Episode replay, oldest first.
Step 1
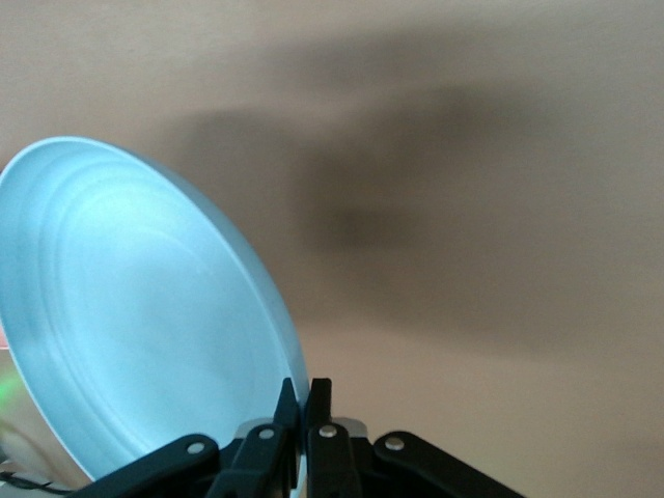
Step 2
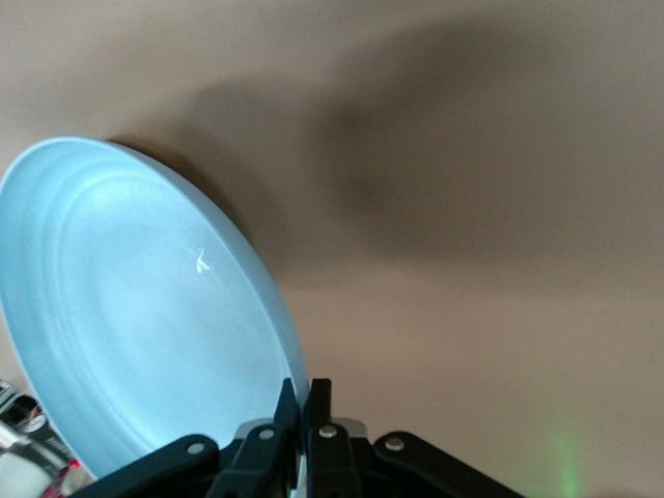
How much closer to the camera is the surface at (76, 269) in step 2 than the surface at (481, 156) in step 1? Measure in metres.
0.065m
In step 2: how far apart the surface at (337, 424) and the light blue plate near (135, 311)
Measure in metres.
0.117m
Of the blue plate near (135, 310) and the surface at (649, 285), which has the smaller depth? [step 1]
The blue plate near (135, 310)
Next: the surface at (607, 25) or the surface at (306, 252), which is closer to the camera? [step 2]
The surface at (607, 25)
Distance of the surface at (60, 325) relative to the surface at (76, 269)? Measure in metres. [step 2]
0.035m
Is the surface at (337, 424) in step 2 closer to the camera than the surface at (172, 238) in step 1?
Yep
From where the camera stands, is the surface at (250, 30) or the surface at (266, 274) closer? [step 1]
The surface at (266, 274)
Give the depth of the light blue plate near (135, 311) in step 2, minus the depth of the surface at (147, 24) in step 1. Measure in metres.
-0.092m
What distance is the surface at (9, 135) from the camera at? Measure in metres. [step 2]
0.427m
